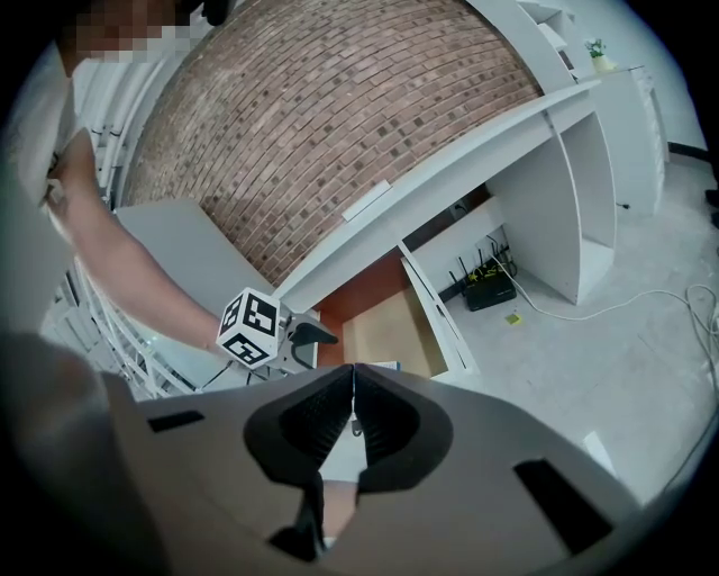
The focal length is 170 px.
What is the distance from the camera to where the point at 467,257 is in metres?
0.828

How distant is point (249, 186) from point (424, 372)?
1.121 metres

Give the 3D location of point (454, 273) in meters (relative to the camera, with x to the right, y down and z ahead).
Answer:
(0.545, -0.062, 0.875)

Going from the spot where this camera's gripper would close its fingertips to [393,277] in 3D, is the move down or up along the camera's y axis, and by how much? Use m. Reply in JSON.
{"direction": "up", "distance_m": 0.073}

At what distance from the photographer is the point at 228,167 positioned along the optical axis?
2.320ft

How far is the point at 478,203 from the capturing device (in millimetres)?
728

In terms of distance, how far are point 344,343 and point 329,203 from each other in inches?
26.82

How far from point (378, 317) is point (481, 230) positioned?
0.679 metres

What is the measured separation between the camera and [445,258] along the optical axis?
76.8 cm

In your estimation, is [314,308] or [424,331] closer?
[424,331]

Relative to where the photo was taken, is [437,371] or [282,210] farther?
[282,210]

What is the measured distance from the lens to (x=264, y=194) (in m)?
0.789

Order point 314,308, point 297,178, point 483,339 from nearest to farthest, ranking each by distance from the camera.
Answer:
point 314,308
point 483,339
point 297,178

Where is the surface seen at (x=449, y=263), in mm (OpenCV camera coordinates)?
(494, -113, 835)

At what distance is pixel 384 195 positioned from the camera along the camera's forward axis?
0.444 m

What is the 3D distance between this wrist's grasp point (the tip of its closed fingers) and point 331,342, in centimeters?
25.0

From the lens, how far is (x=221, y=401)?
0.155 feet

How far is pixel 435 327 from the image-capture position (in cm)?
24.6

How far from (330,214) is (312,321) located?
2.209ft

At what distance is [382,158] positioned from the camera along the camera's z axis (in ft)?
2.302

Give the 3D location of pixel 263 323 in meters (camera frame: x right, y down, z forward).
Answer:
(-0.123, 0.050, 0.203)

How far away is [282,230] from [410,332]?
0.848 m

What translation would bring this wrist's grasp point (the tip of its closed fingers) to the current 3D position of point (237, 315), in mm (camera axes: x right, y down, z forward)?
(-137, -16, 72)

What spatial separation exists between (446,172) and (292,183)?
2.541ft

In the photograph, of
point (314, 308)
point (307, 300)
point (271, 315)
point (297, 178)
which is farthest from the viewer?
point (297, 178)

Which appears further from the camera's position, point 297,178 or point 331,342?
point 297,178

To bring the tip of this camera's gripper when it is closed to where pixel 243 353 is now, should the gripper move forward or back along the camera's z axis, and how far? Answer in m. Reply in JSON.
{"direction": "forward", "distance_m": 0.086}
